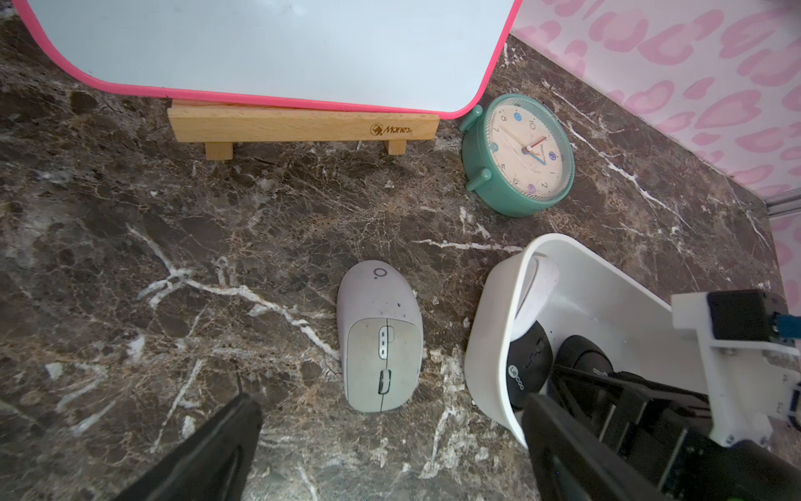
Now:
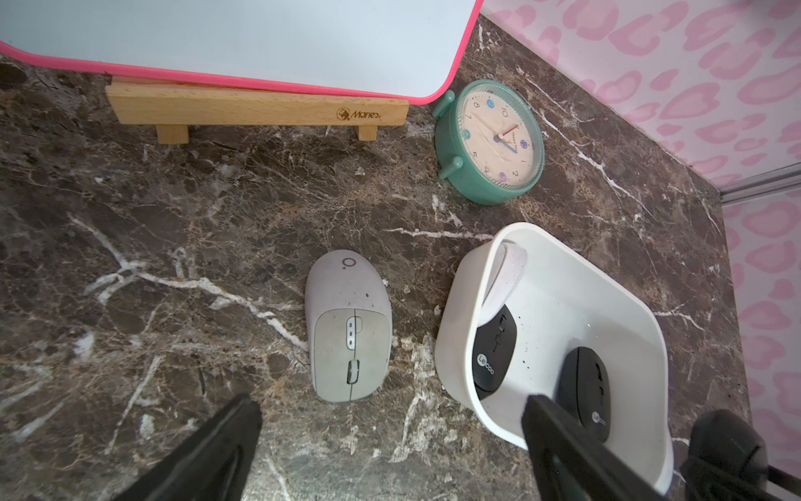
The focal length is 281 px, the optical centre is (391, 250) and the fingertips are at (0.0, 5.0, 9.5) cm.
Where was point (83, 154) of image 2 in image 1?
[141, 170]
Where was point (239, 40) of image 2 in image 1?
[285, 63]
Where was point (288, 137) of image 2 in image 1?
[322, 152]
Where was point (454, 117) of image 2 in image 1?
[481, 130]
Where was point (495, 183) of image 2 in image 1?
[524, 195]
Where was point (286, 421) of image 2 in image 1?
[318, 429]
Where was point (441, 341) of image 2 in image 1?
[471, 354]
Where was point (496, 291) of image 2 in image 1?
[529, 304]
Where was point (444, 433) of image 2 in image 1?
[475, 451]
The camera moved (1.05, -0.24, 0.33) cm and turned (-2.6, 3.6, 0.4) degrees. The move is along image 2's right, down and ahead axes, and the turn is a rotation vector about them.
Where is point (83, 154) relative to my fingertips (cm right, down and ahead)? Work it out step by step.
In image 1: (141, 170)
Lens distortion: small
Without the rotation = (141, 170) rotated by (2.6, -3.6, -0.4) degrees = (103, 153)
Disparity in x = 103 - 83 = 20 px
Pixels from centre = 103 - 391 = -288 px
Depth = (focal length * move right - pixels from centre * move ahead) / disparity = (281 * 1.05 - (-288) * 0.33) / 20 = (295.05 - (-95.04)) / 20 = 390.09 / 20 = 19.5 cm
Right of the camera ≈ -21.5 cm
Down from the camera ≈ -6.3 cm
From the fingertips = (right, down, depth) - fingertips = (-21.5, -6.3, 19.5) - (0.0, 5.0, 9.5) = (-21.5, -11.3, 10.0) cm
Would closing now pinch that exact spot? no
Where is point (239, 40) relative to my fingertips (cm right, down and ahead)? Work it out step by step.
In image 1: (285, 63)
Lens distortion: small
Without the rotation = (285, 63) rotated by (2.6, -3.6, -0.4) degrees = (259, 39)
Disparity in x = 259 - 239 = 20 px
Pixels from centre = 259 - 391 = -132 px
Depth = (focal length * move right - pixels from centre * move ahead) / disparity = (281 * 1.05 - (-132) * 0.33) / 20 = (295.05 - (-43.56)) / 20 = 338.61 / 20 = 16.9 cm
Right of the camera ≈ -9.1 cm
Down from the camera ≈ -11.8 cm
From the fingertips = (right, down, depth) - fingertips = (-9.1, -11.8, 16.9) - (0.0, 5.0, 9.5) = (-9.1, -16.8, 7.4) cm
Would closing now pinch that exact spot? no
